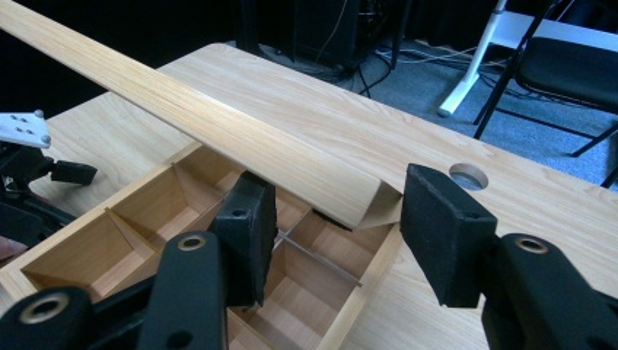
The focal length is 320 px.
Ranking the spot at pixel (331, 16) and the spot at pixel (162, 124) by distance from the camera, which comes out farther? the spot at pixel (331, 16)
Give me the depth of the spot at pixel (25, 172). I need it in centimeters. 28.0 cm
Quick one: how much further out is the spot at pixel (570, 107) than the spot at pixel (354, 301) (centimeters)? 136.2 cm
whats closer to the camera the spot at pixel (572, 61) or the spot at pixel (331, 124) the spot at pixel (331, 124)
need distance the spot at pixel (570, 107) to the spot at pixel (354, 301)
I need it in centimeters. 192.4 cm
